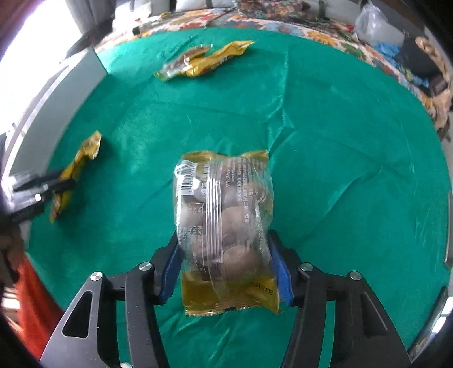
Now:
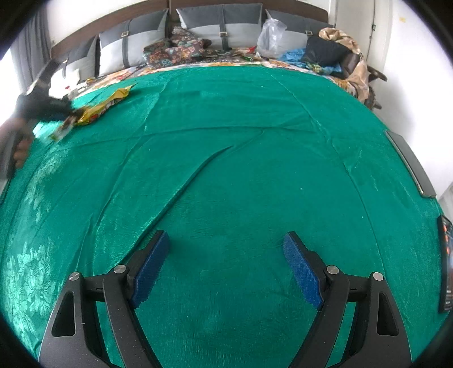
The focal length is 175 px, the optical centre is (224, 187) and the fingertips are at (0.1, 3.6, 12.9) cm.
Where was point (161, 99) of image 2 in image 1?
[290, 78]
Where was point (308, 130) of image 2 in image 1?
[406, 178]
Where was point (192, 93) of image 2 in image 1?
[323, 84]
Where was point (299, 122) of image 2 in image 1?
[403, 164]
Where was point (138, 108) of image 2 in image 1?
[265, 80]
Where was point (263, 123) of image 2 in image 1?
[383, 155]
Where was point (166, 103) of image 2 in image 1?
[298, 86]
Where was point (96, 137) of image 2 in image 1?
[216, 102]
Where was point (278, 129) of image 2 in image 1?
[390, 168]
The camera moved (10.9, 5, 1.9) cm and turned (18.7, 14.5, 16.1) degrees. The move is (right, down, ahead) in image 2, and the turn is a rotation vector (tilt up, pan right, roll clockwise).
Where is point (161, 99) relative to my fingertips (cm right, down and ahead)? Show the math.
Match in image 1: (290, 78)
Lens distortion: too large to triangulate
Depth ≈ 26.4 cm
Right of the camera ≈ -11.0 cm
Down from the camera ≈ -15.4 cm
Offset = (right, down, depth) − fingertips = (-11.0, -15.4, 26.4) − (0.1, 3.6, 12.9) = (-11.1, -19.0, 13.5) cm
Between the fingers? no
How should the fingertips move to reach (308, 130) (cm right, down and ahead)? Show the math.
Match in image 1: (406, 178)
Lens distortion: too large to triangulate
Depth ≈ 20.2 cm
Right of the camera ≈ 11.0 cm
Down from the camera ≈ -7.4 cm
Offset = (right, down, depth) − fingertips = (11.0, -7.4, 20.2) − (0.1, 3.6, 12.9) = (10.9, -11.0, 7.3) cm
Between the fingers? no
